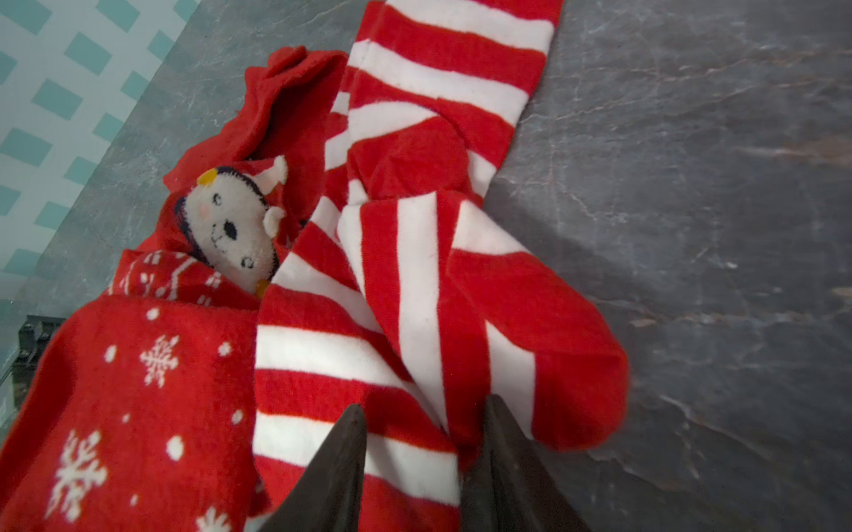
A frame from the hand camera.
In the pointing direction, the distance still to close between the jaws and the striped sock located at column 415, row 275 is 3 cm.
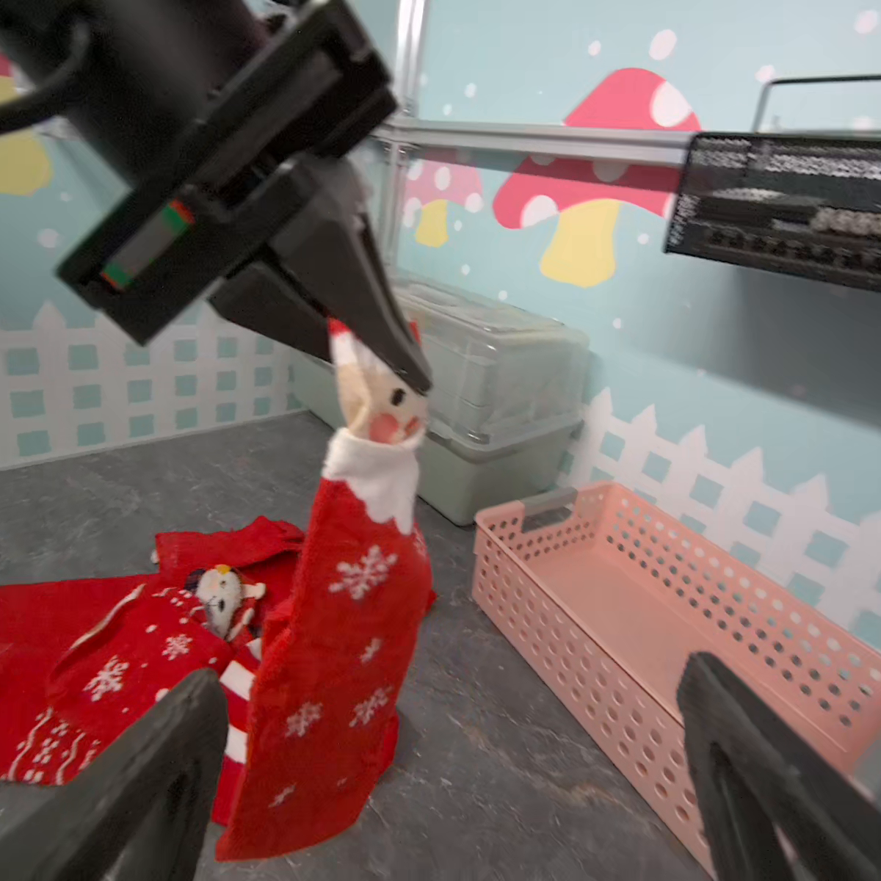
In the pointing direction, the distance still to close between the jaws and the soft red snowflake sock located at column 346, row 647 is 5 cm.
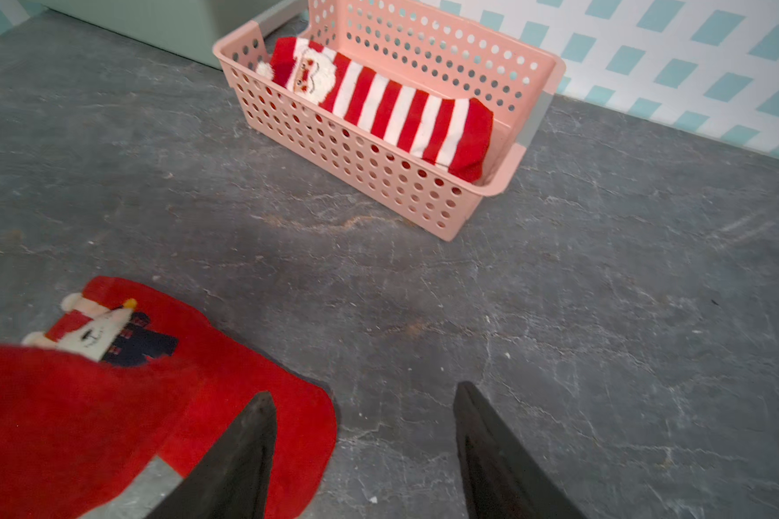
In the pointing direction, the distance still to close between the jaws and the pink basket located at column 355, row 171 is 23 cm.
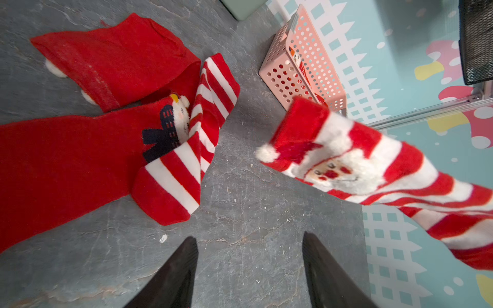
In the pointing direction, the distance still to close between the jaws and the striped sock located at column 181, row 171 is 9 cm.
